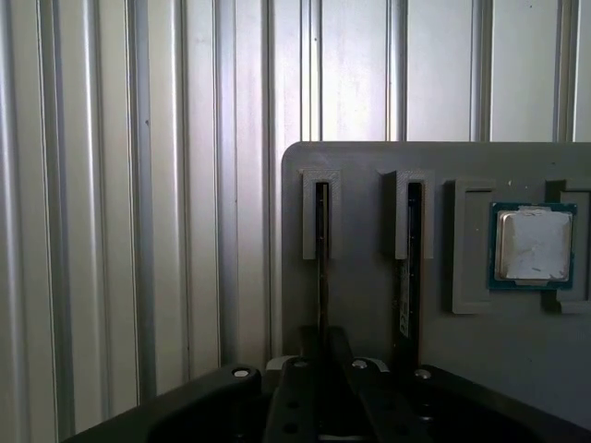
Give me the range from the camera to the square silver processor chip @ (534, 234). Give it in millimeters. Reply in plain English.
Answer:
The range from the camera to the square silver processor chip @ (534, 234) is 151 mm.
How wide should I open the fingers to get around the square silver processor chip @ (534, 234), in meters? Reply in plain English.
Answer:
The real width of the square silver processor chip @ (534, 234) is roughly 0.032 m.
